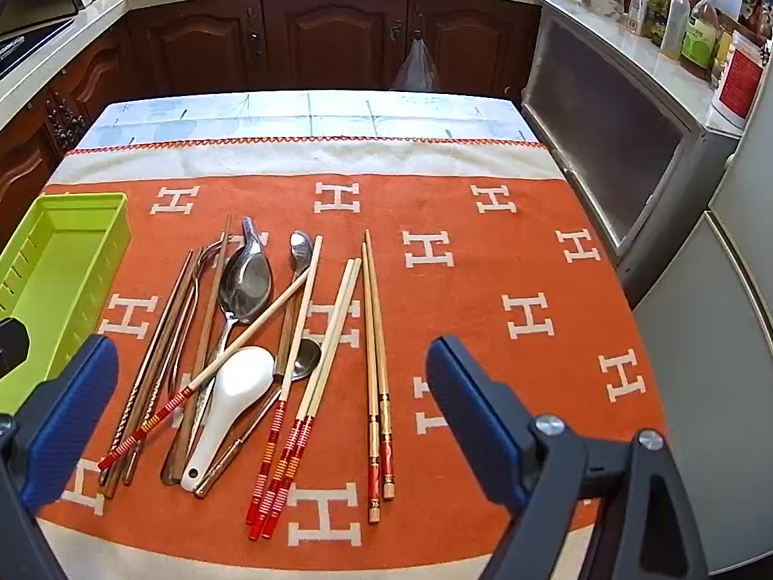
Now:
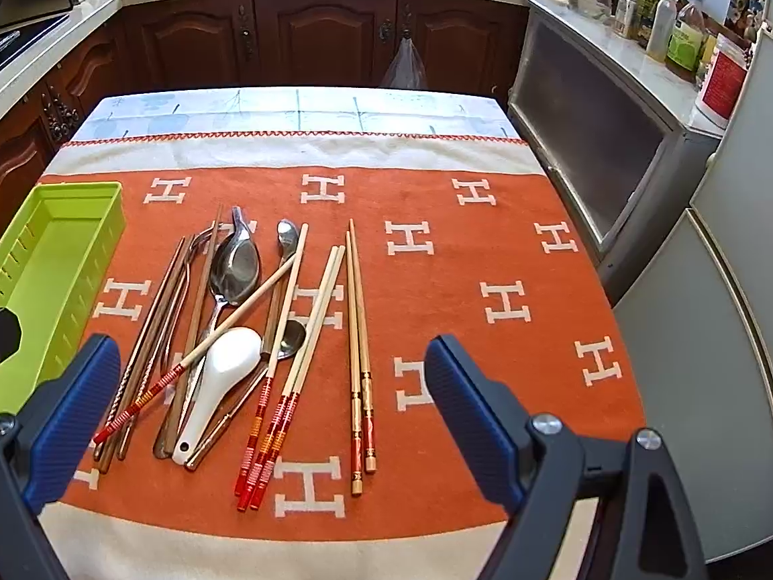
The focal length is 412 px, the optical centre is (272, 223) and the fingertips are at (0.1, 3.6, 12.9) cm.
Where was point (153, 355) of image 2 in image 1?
[161, 375]
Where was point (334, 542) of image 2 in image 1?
[349, 571]
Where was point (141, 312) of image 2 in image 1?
[147, 330]
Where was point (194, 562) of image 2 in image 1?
out of view
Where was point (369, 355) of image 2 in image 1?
[387, 375]
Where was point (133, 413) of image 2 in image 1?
[140, 438]
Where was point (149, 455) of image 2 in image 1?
[156, 481]
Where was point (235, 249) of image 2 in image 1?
[246, 263]
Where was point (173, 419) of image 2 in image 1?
[181, 444]
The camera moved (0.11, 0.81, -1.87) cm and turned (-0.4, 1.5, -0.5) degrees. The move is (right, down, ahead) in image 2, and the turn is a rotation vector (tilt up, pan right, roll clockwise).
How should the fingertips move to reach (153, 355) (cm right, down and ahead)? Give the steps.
In image 1: (161, 375)
Lens distortion: too large to triangulate
Depth by eye ~ 31.0 cm
Right of the camera ~ -9.6 cm
Down from the camera ~ 10.6 cm
Offset = (right, down, depth) - fingertips = (-9.6, 10.6, 31.0) - (0.1, 3.6, 12.9) = (-9.7, 7.0, 18.1) cm
Between the fingers? no
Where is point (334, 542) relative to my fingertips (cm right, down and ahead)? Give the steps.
In image 1: (349, 571)
Lens distortion: too large to triangulate
Depth by eye ~ 20.4 cm
Right of the camera ~ 4.0 cm
Down from the camera ~ 20.5 cm
Offset = (right, down, depth) - fingertips = (4.0, 20.5, 20.4) - (0.1, 3.6, 12.9) = (3.9, 16.9, 7.5) cm
Between the fingers? no
